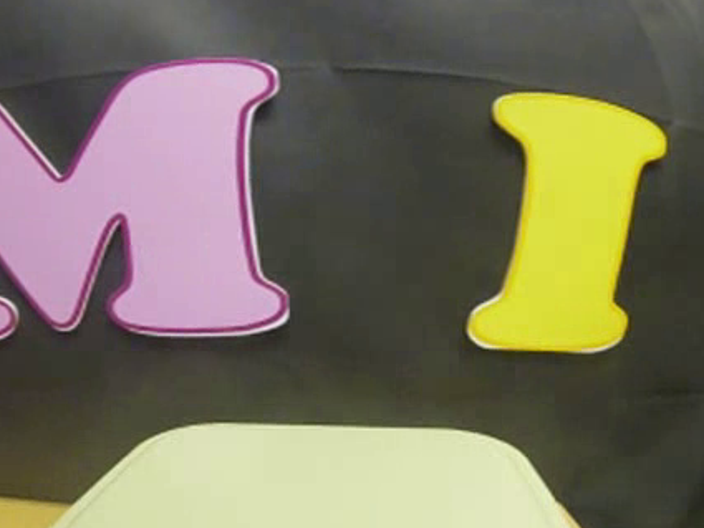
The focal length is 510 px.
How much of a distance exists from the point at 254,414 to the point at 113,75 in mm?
395

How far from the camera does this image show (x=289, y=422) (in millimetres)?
470

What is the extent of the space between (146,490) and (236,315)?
0.251 metres

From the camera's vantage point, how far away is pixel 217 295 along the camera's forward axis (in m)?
0.428

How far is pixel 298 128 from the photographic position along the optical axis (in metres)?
0.400

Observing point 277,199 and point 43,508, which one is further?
point 43,508

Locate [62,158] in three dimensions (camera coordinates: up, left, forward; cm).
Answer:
(12.5, 23.9, 37.6)

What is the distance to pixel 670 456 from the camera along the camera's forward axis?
51.2 centimetres

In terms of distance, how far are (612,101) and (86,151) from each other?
0.485m

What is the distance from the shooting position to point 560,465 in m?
0.520

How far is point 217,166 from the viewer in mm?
399

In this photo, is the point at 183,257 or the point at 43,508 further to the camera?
the point at 43,508

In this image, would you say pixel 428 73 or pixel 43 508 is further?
pixel 43 508

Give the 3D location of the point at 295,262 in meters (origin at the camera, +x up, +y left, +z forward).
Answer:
(0.002, 0.047, 0.430)

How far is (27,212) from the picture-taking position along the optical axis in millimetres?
382

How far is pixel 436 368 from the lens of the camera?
0.470m

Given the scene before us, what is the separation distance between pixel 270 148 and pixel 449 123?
5.99 inches

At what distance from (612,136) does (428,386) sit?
35.3 centimetres

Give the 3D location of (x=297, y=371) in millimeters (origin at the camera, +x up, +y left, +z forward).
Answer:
(-113, 51, 456)

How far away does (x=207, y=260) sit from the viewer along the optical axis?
0.418 metres

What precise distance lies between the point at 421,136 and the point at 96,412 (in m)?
0.436
